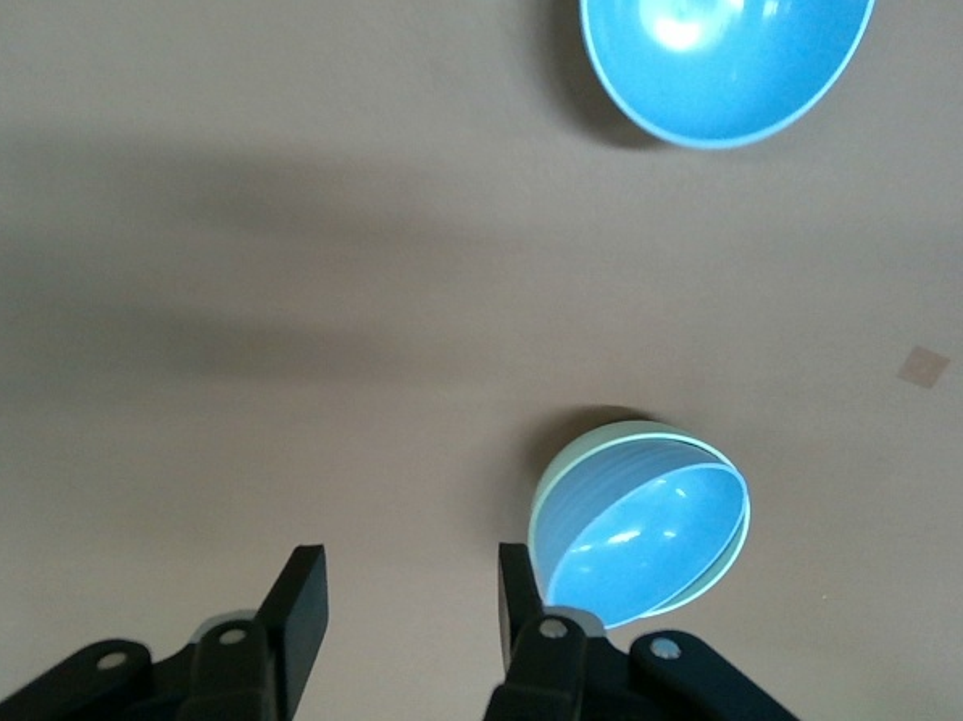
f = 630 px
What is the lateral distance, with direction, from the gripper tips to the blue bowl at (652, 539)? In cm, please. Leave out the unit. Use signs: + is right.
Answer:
+13.7
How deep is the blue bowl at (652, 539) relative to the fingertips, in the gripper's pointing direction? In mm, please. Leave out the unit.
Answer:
224
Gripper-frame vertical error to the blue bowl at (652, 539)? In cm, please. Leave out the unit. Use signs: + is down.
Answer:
+8.4
